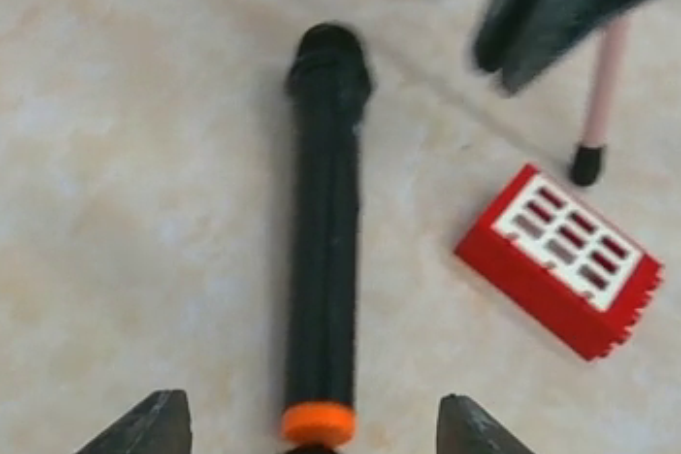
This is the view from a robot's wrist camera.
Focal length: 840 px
The real-world length of the red block comes to approximately 9.9 centimetres.
Side to side, the width of the red block is about 6.9 centimetres.
